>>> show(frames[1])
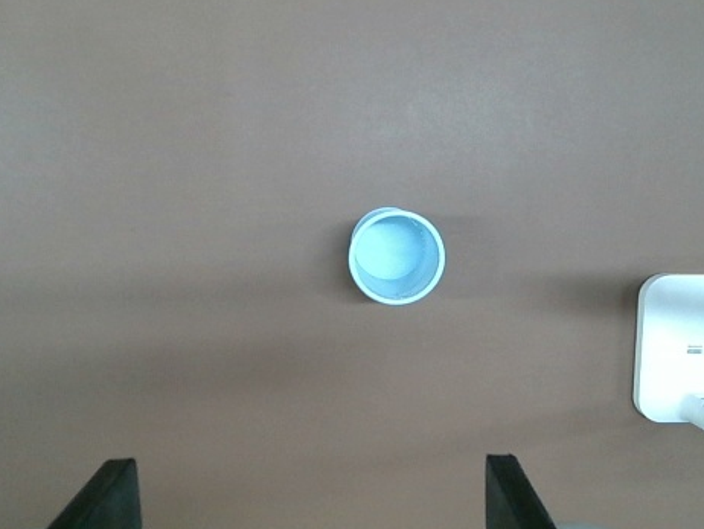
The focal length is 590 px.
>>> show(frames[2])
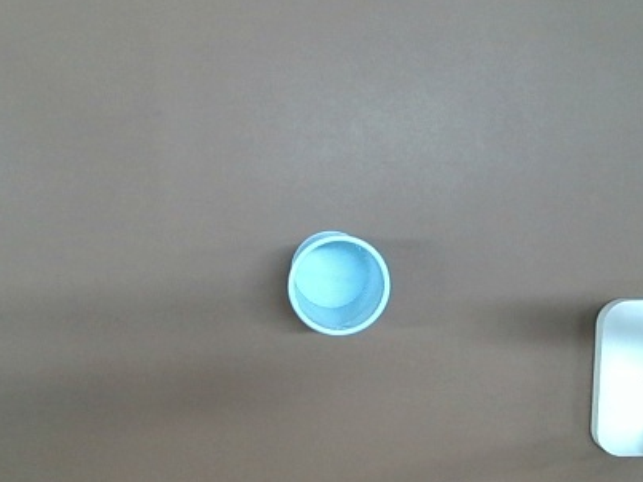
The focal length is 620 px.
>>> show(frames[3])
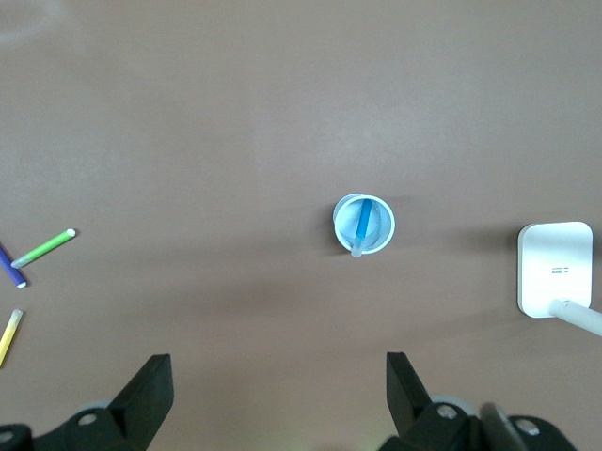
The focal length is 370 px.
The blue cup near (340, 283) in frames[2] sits 63.6 cm from the camera.
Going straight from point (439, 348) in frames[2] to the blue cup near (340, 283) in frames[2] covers 12.7 cm.
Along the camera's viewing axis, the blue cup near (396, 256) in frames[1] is 64.4 cm out.
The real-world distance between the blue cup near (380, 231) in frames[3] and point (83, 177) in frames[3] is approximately 53.2 cm.
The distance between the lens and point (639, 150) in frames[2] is 64.8 cm.
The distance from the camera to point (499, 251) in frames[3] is 64.0 cm.
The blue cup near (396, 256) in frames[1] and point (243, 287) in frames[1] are 17.3 cm apart.
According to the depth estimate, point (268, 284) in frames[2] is 63.9 cm from the camera.
